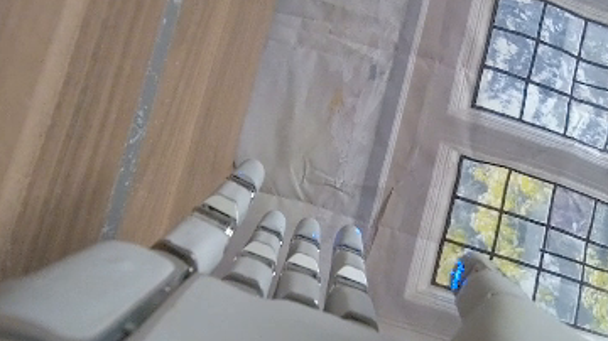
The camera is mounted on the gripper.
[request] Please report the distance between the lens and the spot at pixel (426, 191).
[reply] 48.5 centimetres
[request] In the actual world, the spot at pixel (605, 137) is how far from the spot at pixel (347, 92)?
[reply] 36.5 centimetres
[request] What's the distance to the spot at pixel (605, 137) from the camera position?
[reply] 51.0 centimetres
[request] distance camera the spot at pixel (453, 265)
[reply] 46.6 centimetres
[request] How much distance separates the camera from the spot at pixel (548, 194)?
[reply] 48.8 centimetres
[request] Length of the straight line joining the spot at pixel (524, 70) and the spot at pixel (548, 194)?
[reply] 16.2 centimetres
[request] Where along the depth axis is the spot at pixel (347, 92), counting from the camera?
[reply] 51.9 centimetres
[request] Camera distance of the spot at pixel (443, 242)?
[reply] 47.3 centimetres
